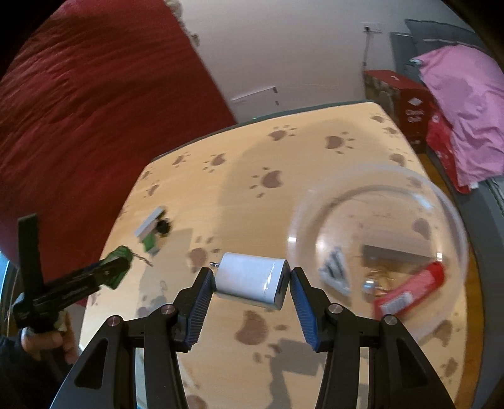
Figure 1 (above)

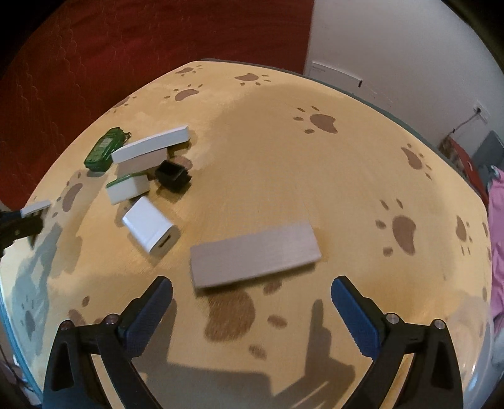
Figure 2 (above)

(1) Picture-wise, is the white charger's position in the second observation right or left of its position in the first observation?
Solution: left
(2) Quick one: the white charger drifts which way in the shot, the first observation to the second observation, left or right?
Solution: left
